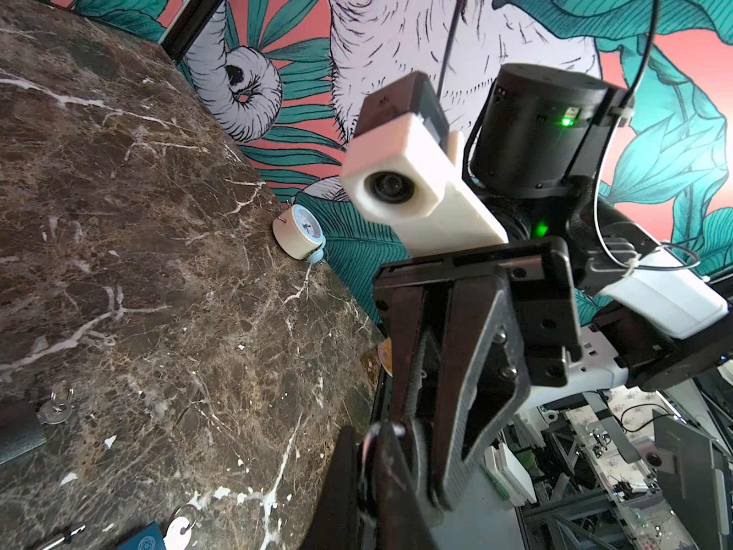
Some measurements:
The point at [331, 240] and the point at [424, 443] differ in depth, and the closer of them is the point at [424, 443].
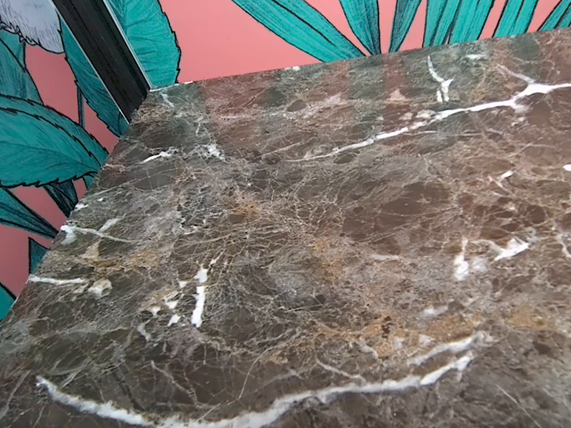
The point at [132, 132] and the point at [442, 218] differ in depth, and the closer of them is the point at [442, 218].
